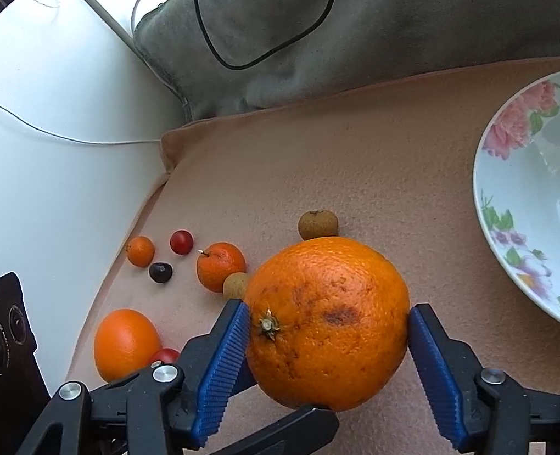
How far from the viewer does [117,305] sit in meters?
0.383

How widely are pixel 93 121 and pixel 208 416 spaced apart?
1.491 ft

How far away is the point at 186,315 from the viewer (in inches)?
11.38

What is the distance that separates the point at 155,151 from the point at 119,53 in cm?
16.4

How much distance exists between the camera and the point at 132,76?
1.427 ft

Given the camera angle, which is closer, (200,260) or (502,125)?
(502,125)

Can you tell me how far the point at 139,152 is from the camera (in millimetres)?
464

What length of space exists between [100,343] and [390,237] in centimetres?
24.9

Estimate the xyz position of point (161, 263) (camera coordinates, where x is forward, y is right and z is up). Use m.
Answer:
(0.340, -0.125, -0.037)

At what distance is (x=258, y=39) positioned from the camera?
0.295 m

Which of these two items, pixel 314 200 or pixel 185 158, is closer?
pixel 314 200

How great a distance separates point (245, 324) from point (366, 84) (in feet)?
0.836

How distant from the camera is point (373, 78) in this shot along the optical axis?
0.893 ft

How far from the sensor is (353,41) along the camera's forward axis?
0.241 metres

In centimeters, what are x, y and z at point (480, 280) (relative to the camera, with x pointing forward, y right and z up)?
(15.2, 10.3, -2.8)

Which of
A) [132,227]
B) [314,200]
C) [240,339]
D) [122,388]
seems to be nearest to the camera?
[122,388]

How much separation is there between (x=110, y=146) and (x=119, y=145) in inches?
0.56

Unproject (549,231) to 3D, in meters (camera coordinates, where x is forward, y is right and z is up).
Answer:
(0.129, 0.133, -0.003)

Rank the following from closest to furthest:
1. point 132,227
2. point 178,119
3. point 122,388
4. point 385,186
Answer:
1. point 122,388
2. point 385,186
3. point 132,227
4. point 178,119

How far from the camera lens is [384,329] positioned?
0.348 feet

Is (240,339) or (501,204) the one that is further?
(501,204)

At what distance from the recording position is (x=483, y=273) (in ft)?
0.502

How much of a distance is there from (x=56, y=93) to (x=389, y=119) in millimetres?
418
